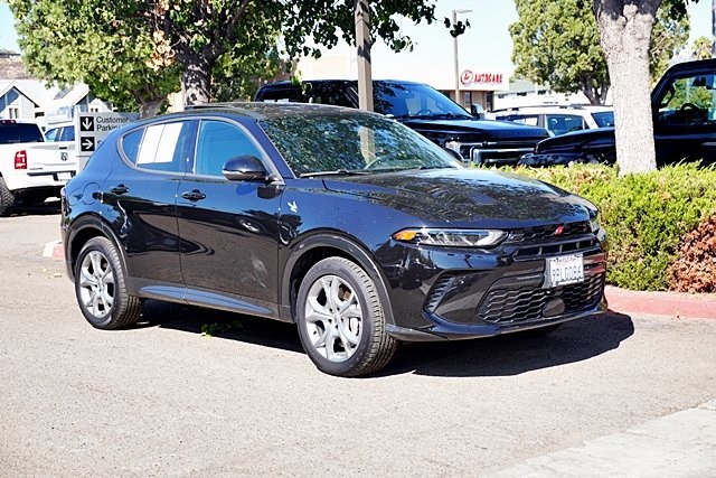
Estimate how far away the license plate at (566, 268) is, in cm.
608.6
